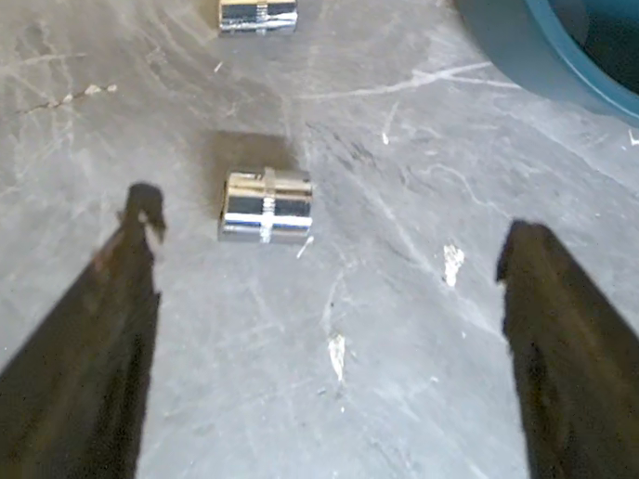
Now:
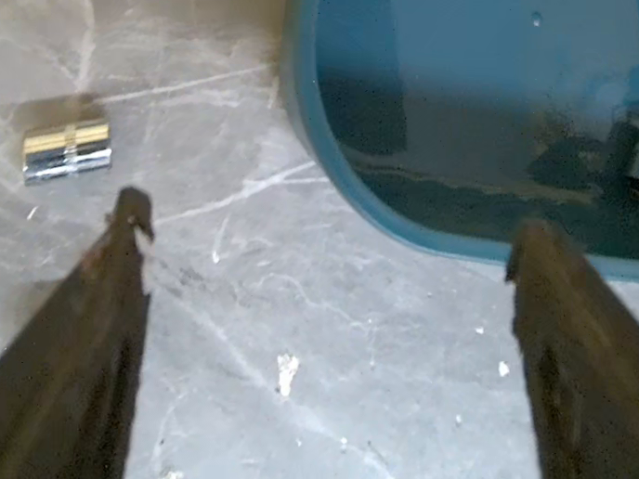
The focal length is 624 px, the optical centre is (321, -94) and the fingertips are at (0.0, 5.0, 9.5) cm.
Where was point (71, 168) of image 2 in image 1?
[260, 26]
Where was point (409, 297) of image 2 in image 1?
[576, 214]
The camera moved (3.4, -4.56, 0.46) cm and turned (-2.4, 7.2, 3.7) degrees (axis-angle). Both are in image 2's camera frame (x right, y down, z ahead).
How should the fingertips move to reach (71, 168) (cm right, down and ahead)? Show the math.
Match in image 1: (260, 26)
Lens distortion: small
Without the rotation = (260, 26) rotated by (2.4, -7.2, -3.7) degrees = (187, 7)
Shift in y = 7 - 168 = -161 px
Pixels from centre = 7 - (-94) = 101 px
Depth = (focal length * move down - pixels from centre * move ahead) / shift = (624 * (-4.56) - 101 * 0.46) / (-161) = (-2845.44 - 46.46) / (-161) = -2891.9 / (-161) = 18.0 cm
Right of the camera: about -7.2 cm
Down from the camera: about 7.1 cm
Offset = (right, down, depth) - fingertips = (-7.2, 7.1, 18.0) - (0.0, 5.0, 9.5) = (-7.2, 2.1, 8.5) cm
Is that point where the fingertips would close? no
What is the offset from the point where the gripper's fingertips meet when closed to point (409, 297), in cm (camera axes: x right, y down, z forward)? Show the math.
Match in image 1: (576, 214)
Lens distortion: small
Without the rotation = (576, 214) rotated by (2.4, -7.2, -3.7) degrees = (502, 156)
Shift in y = 156 - 297 = -141 px
Pixels from centre = 156 - (-94) = 250 px
Depth = (focal length * move down - pixels from centre * move ahead) / shift = (624 * (-4.56) - 250 * 0.46) / (-141) = (-2845.44 - 115) / (-141) = -2960.44 / (-141) = 21.0 cm
Right of the camera: about 3.0 cm
Down from the camera: about 12.4 cm
Offset = (right, down, depth) - fingertips = (3.0, 12.4, 21.0) - (0.0, 5.0, 9.5) = (3.0, 7.4, 11.5) cm
Is that point where the fingertips would close? no
